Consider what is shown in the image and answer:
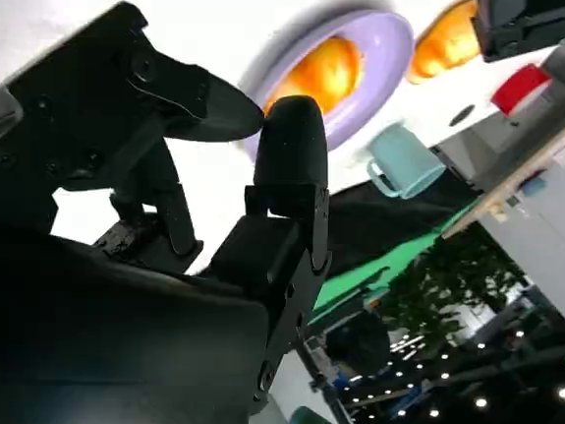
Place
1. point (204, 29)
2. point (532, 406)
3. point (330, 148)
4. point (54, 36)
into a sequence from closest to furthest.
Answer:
point (54, 36)
point (204, 29)
point (330, 148)
point (532, 406)

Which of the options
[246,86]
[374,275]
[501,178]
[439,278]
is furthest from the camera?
[439,278]

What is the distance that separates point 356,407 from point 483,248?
2.932 metres

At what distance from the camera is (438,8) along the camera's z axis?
0.398 metres

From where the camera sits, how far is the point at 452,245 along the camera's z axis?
358.8 cm

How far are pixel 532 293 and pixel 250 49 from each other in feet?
15.801

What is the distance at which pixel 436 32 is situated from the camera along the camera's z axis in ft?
1.356

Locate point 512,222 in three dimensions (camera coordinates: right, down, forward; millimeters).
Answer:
(1375, 65, 2307)

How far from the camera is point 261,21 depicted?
0.915 ft

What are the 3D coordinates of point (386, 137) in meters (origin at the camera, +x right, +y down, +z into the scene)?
(0.156, -0.112, 0.582)

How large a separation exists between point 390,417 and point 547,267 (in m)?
3.594

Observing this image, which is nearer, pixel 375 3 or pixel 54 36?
pixel 54 36

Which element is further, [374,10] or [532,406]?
[532,406]

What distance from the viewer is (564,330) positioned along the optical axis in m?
4.241

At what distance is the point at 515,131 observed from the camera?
183.1 cm

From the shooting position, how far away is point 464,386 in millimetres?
4805

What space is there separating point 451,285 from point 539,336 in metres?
1.789

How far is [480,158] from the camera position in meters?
1.845

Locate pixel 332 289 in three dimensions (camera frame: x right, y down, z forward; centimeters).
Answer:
(12.6, 19.7, 97.5)

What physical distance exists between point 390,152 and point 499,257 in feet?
11.181

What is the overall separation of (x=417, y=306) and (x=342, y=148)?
135.32 inches

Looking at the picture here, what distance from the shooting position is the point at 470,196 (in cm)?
109.6

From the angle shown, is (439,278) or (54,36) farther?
(439,278)
